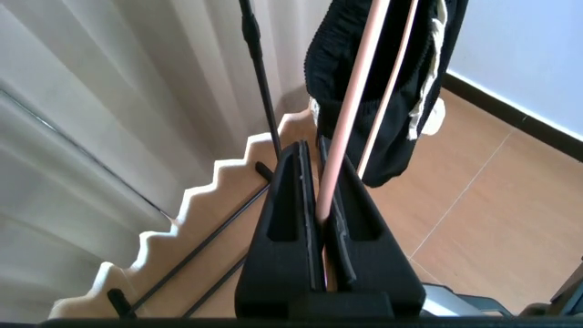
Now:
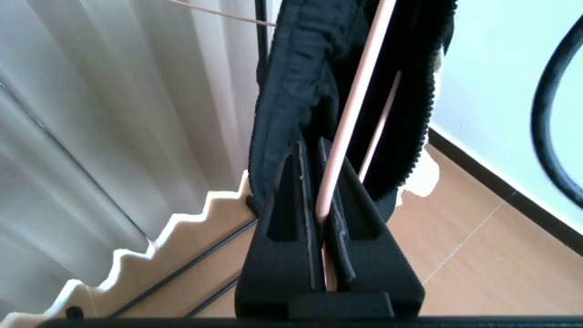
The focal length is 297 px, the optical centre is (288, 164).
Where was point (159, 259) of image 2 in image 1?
[184, 234]
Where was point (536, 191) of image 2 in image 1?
[548, 113]
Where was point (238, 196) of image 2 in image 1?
[245, 162]
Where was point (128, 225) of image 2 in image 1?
[148, 207]
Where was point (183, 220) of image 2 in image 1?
[196, 193]
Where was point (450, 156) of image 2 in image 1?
[456, 91]
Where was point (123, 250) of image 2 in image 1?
[148, 232]
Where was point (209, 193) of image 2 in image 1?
[216, 162]
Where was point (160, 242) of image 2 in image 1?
[181, 219]
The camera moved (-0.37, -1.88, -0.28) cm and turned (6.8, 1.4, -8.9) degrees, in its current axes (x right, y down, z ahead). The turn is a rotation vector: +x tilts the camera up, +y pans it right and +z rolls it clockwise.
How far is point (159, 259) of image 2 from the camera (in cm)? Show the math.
In image 1: (184, 234)
Lens distortion: small
Without the rotation = (184, 234) rotated by (-6.8, -1.4, 8.9) degrees = (159, 255)
Disparity in y = 255 - 259 = -4 px, too small to triangulate
Depth ≈ 121.4 cm
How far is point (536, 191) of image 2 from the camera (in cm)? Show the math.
In image 1: (548, 113)
Lens distortion: small
Without the rotation = (548, 113) rotated by (-6.8, -1.4, 8.9) degrees = (536, 188)
Disparity in y = 188 - 191 = -3 px, too small to triangulate
Depth ≈ 134.0 cm
